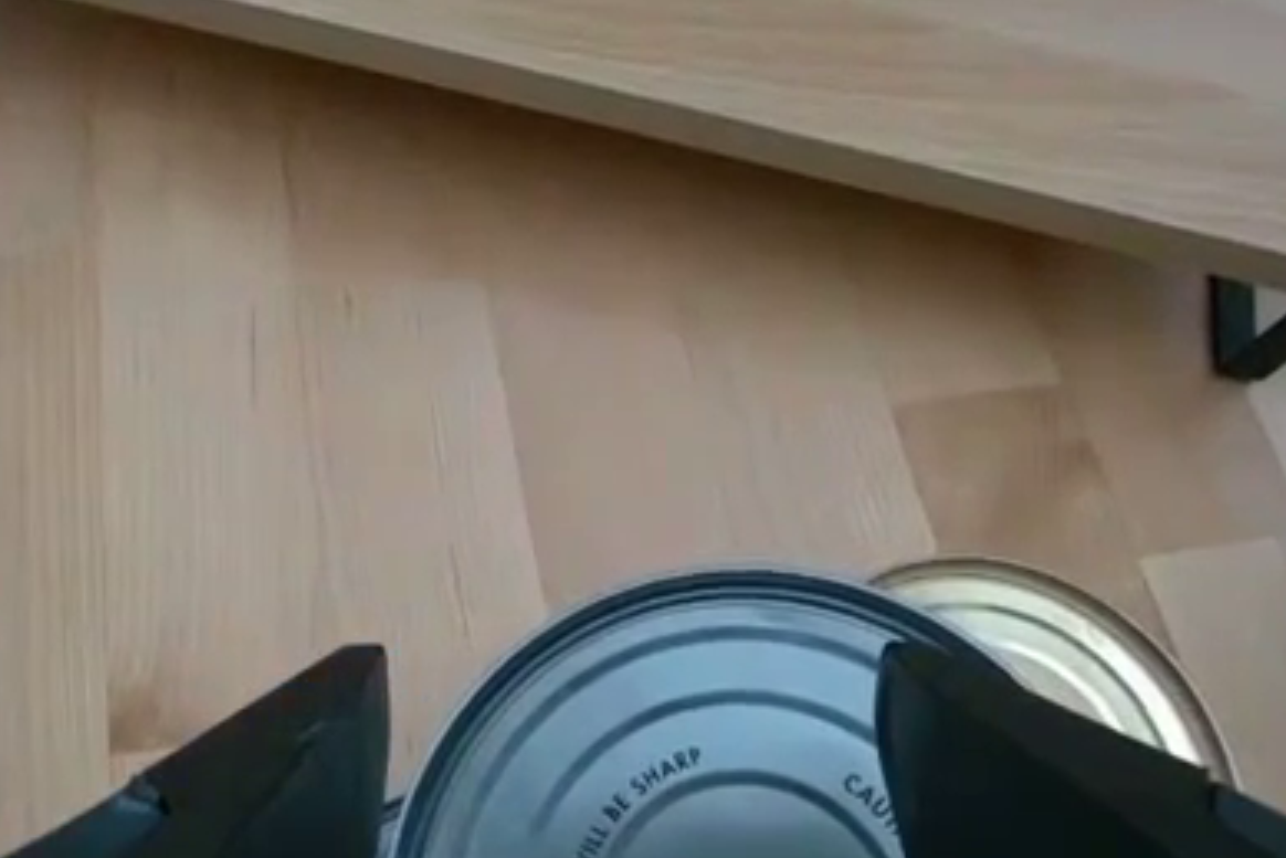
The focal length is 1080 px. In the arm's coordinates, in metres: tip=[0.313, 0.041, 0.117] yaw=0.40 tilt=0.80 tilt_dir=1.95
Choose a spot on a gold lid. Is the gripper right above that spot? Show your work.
Gold lid: at (1065, 660)
Where the gripper would land: (608, 752)
Offset right in the picture ≈ 0.090 m
Offset up in the picture ≈ 0.030 m
Picture right, in the arm's axes = (cos(yaw), sin(yaw)) = (cos(0.40), sin(0.40)) = (0.921, 0.389)
Picture up, in the arm's axes = (-sin(yaw), cos(yaw)) = (-0.389, 0.921)
Move = offset right · picture right + offset up · picture up = 0.090 · (0.921, 0.389) + 0.030 · (-0.389, 0.921) = (0.071, 0.063) m
Target = tip + move = (0.313, 0.041) + (0.071, 0.063) = (0.384, 0.104) m
Length of the move = √(0.071² + 0.063²) = 0.095 m
Lined up (within 0.02 m)? 0.095 ≥ 0.02, so no
